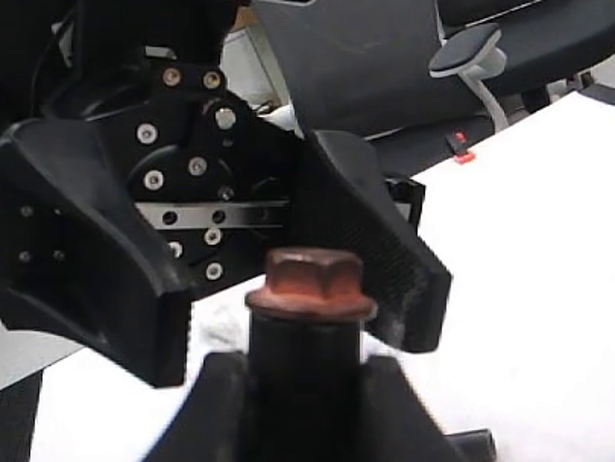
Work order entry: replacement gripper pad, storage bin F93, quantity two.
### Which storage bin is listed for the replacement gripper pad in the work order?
The replacement gripper pad is listed in storage bin F93.

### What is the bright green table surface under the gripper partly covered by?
The surface is white, not green.

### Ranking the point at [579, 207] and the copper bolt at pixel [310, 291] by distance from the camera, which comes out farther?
point at [579, 207]

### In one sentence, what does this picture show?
A black robotic gripper is positioned around a reddish-brown hex-headed bolt sitting on top of a dark cylinder, above a white surface.

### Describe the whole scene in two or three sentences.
Two black gripper jaws, attached to a dark mechanism dotted with silver screws, stand open near a flanged reddish-brown bolt head on a black cylindrical piece. Below and to the right is a bright white surface with a small black and red item near its far edge. Dark office-style chairs can be seen in the background.

